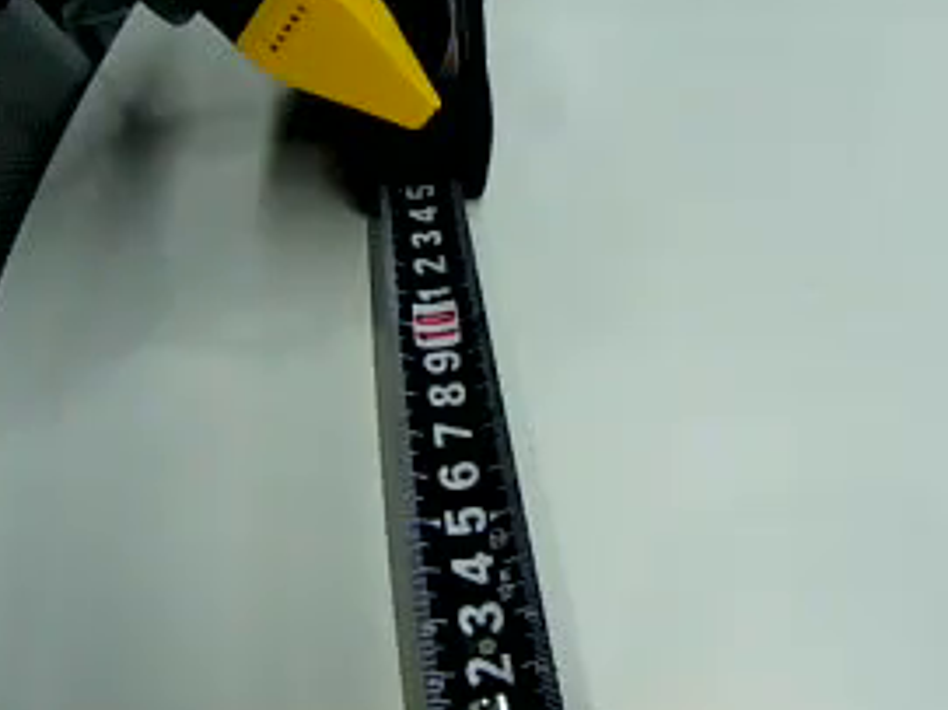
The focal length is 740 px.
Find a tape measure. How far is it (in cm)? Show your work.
Position in the image: (467, 578)
Opposite edges: (391, 503), (514, 479)
Size in pixels = sqrt((514 - 391)**2 + (503 - 479)**2) = 125 px
Actual size ~ 2.4 cm
Distance from the camera = focal length * actual size / size in pixels = 740 * 2.4 / 125 = 14.2 cm
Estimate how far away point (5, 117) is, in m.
0.244
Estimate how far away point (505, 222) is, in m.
0.204
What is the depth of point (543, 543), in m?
0.149
